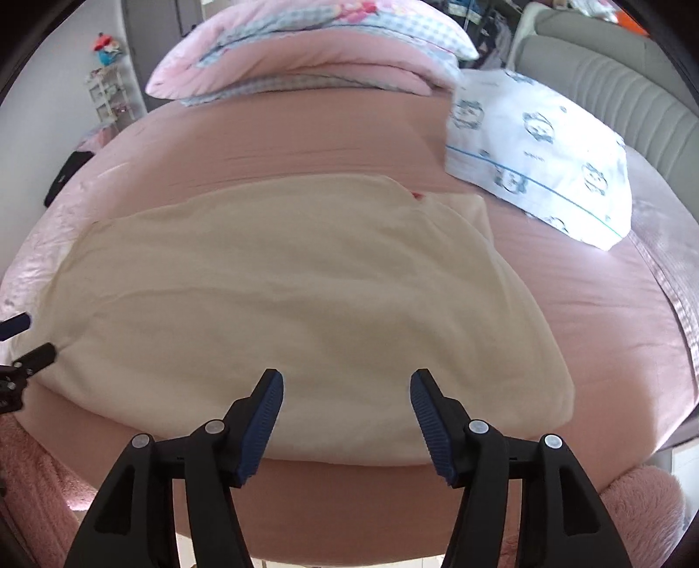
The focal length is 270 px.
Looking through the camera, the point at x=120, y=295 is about 18.4cm away.
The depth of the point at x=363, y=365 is 14.9cm.
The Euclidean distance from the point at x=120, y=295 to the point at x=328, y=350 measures 20.2cm.
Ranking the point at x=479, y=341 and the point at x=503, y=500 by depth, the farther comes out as the point at x=479, y=341.
